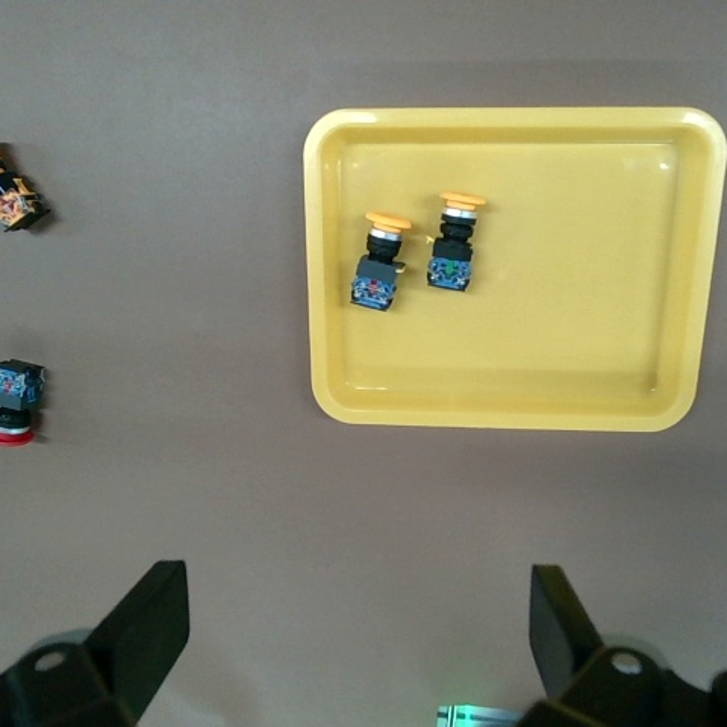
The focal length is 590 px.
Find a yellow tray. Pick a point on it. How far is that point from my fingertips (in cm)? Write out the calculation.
Where the fingertips would meet: pixel (366, 579), depth ≈ 16.4 cm
Yellow tray: pixel (574, 332), depth ≈ 52.3 cm
Forward = object depth - fingertip depth = 52.3 - 16.4 = 35.9 cm
Right of the fingertips ≈ 16.2 cm
Down from the fingertips ≈ -9.0 cm
Straight-line distance = √(forward² + right² + down²) = √(35.9² + 16.2² + (-9.0)²) = 40.4 cm
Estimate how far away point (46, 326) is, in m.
0.561
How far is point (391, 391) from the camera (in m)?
0.549
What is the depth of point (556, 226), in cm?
50.2
